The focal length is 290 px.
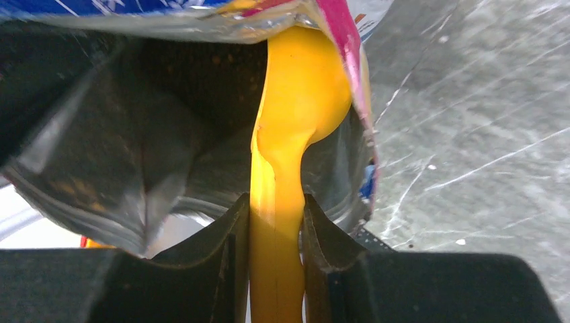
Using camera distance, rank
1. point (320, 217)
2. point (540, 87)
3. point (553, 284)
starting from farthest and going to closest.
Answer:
1. point (553, 284)
2. point (540, 87)
3. point (320, 217)

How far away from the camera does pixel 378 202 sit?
0.401 metres

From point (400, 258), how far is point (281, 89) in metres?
0.097

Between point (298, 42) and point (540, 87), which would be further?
point (540, 87)

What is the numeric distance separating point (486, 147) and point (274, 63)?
0.294 meters

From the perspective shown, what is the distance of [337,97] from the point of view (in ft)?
0.404

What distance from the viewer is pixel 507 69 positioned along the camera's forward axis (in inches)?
11.05

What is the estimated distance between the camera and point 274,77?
119 millimetres

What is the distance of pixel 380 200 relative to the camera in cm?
39.8

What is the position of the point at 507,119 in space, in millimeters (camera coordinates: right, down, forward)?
(223, -42, 295)

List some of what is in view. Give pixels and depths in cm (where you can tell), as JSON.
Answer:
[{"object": "yellow plastic scoop", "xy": [302, 101], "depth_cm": 12.0}, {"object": "pet food", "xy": [216, 60]}]

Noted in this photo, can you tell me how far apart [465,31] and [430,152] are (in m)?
0.132

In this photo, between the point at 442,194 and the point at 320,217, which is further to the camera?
the point at 442,194

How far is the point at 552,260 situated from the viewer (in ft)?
1.067

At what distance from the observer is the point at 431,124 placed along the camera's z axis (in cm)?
33.2

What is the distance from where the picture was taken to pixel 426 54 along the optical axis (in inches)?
12.13

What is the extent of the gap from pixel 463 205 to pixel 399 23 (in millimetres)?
223

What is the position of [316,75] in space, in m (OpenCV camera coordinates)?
(0.011, -0.035, 0.122)
